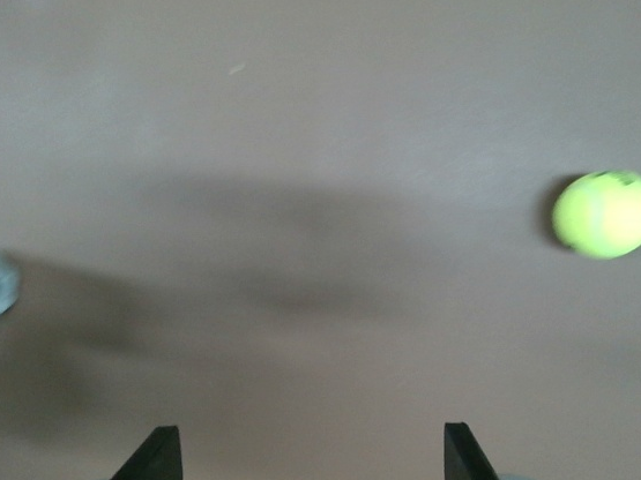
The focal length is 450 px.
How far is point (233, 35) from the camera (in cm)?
38.4
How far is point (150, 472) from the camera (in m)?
0.124
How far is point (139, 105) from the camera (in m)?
0.406
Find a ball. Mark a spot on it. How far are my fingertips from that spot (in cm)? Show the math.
Where the fingertips would meet: pixel (312, 432), depth: about 16.4 cm
Ball: pixel (606, 215), depth: about 32.1 cm
Ahead = object depth - fingertip depth = 32.1 - 16.4 = 15.7 cm
Right of the fingertips: about 20.2 cm
Down from the fingertips: about -9.9 cm
Total distance = sqrt(ahead^2 + right^2 + down^2) = sqrt(15.7^2 + 20.2^2 + (-9.9)^2) = 27.4 cm
